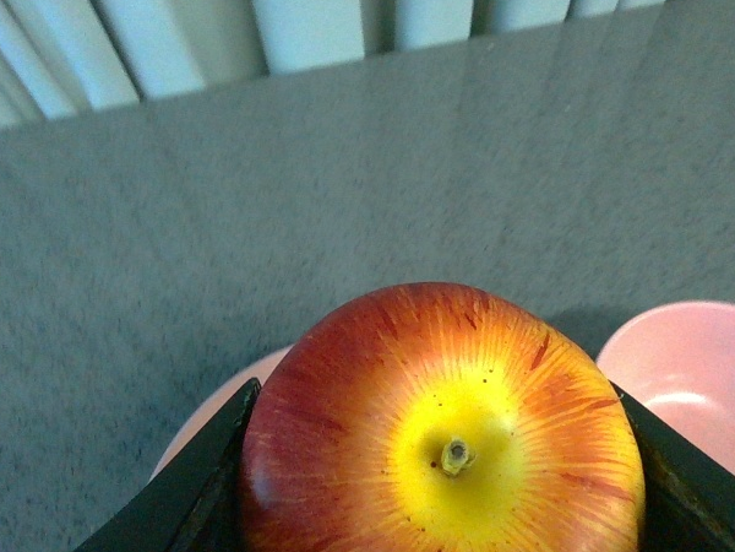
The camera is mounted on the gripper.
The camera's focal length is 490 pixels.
Along the viewing direction, how far away is the apple seen at x=442, y=436? -> Roughly 7.3 centimeters.
depth of the bowl seen at x=698, y=380 -> Roughly 25.1 centimeters.
Depth check: is the spot at x=426, y=272 in front of the spot at x=33, y=471 from the camera's point of view? True or false? -> False.
I'd like the distance from the camera to the spot at x=515, y=68. -> Roughly 45.1 centimeters.
From the camera's point of view, is the spot at x=548, y=231 or the spot at x=695, y=460 farther away? -> The spot at x=548, y=231.
Can you tell if the spot at x=56, y=109 is more than 60 centimeters away from the camera? True or false? -> False.
